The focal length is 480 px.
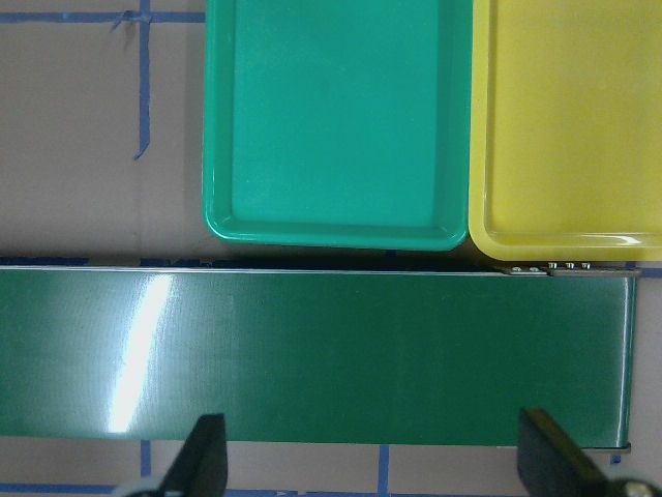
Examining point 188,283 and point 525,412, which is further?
point 188,283

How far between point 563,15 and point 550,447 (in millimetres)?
459

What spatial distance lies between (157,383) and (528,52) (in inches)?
17.94

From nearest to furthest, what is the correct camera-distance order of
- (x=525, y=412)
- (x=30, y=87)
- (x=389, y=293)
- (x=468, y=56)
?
(x=525, y=412) < (x=389, y=293) < (x=468, y=56) < (x=30, y=87)

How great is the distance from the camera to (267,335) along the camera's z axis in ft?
1.35

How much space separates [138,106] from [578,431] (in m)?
0.50

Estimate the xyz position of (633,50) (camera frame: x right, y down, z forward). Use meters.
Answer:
(0.286, -0.189, 0.456)

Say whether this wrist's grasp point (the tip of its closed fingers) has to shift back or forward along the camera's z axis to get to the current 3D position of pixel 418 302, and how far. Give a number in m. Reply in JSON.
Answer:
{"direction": "forward", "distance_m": 0.248}

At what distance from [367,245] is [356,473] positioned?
238 millimetres

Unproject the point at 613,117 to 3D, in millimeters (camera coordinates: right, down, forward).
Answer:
(270, -126, 461)

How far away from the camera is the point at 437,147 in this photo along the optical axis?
0.47 m

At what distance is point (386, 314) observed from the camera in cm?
40.9

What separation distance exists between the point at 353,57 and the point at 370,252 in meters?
0.19

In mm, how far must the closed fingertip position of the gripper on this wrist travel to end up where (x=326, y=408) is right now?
269

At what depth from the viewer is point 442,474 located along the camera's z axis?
0.49 meters

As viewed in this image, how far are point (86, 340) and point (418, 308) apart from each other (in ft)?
0.94

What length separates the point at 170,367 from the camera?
416 mm

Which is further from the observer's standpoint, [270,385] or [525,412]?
[270,385]

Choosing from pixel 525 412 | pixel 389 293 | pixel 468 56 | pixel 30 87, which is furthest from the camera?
pixel 30 87

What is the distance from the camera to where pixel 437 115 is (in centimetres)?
46.3

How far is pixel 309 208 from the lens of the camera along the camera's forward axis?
0.47 m

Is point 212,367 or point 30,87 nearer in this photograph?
point 212,367

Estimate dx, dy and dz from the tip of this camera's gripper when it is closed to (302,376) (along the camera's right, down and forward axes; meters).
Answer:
(-0.038, 0.052, 0.255)

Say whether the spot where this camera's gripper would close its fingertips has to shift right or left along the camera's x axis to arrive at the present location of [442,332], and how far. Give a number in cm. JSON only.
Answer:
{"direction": "right", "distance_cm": 8.1}

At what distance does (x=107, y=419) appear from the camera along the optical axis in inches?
16.52

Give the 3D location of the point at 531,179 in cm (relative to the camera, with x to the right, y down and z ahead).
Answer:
(19.2, -6.7, 46.6)

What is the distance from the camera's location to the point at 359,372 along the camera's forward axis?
1.357ft
